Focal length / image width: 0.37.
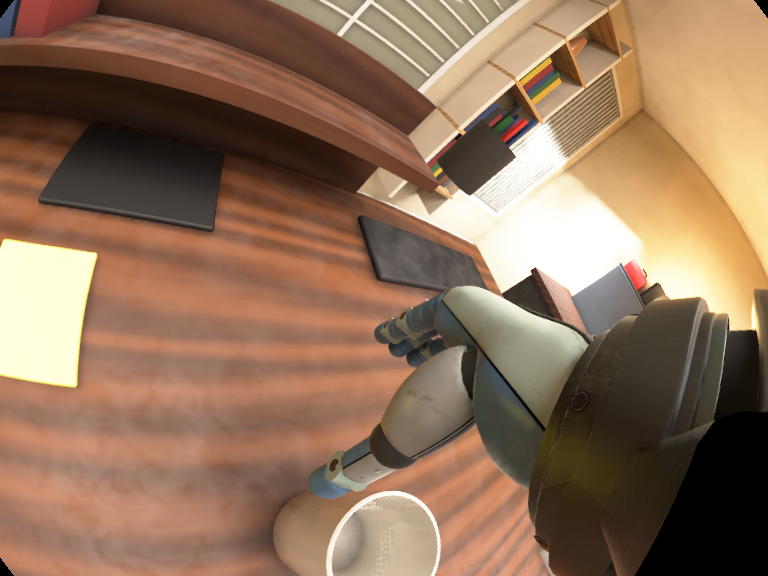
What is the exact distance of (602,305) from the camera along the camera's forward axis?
1.712 meters

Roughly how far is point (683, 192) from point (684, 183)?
97 mm

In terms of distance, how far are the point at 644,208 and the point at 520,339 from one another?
9.764ft

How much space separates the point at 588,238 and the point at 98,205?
3004mm

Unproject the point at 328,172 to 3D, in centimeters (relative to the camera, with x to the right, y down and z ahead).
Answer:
(-9.4, -19.6, 44.6)

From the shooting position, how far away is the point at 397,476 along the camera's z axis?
0.255 meters

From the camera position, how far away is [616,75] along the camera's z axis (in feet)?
4.239

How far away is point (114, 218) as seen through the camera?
0.184 m

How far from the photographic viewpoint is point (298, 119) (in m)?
0.227

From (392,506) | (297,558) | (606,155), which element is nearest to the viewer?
(297,558)

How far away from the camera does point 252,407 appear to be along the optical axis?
0.206 meters

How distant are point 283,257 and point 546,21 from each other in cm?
195.0

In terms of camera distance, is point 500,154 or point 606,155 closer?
point 500,154

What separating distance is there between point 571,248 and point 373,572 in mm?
2869

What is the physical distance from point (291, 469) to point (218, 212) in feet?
0.922

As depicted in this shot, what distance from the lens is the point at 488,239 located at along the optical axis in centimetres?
297.5

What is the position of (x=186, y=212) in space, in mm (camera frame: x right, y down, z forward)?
(-211, -81, 243)

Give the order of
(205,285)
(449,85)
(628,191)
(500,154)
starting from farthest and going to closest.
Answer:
1. (628,191)
2. (449,85)
3. (500,154)
4. (205,285)

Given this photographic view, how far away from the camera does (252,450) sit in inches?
7.29

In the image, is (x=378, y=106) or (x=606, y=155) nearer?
(x=378, y=106)

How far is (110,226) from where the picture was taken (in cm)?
17.8

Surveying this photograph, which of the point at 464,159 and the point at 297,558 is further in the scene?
the point at 464,159

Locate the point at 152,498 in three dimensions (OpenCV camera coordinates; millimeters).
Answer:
(-162, 148, 110)
